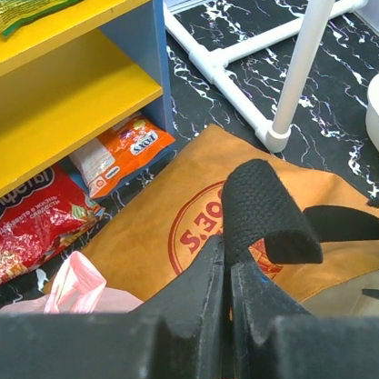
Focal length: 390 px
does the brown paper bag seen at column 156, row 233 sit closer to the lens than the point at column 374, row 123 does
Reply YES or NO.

YES

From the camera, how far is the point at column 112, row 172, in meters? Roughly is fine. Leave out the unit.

0.54

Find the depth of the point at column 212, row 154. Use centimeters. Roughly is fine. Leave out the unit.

55

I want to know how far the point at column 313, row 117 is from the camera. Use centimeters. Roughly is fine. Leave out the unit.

64

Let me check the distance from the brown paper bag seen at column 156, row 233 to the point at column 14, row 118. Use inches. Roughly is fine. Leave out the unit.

8

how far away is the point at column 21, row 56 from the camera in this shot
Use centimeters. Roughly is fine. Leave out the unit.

33

